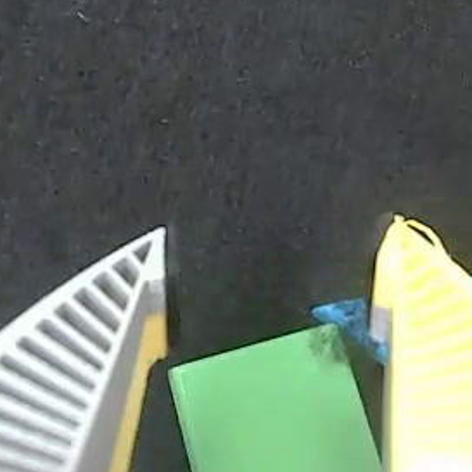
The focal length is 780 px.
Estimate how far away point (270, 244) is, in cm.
17.2
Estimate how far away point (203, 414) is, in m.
0.149
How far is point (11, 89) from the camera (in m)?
0.176
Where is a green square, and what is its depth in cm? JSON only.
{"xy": [272, 436], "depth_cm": 14.9}
